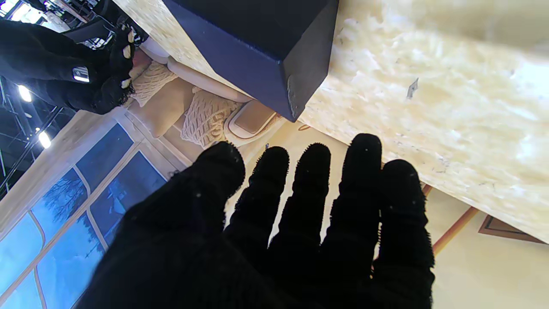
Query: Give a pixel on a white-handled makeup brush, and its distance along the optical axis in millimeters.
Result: White-handled makeup brush not visible.
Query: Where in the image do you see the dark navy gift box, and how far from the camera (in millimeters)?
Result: 258,38, 174 mm
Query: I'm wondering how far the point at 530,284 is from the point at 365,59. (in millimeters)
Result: About 368 mm.
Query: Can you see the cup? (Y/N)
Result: N.
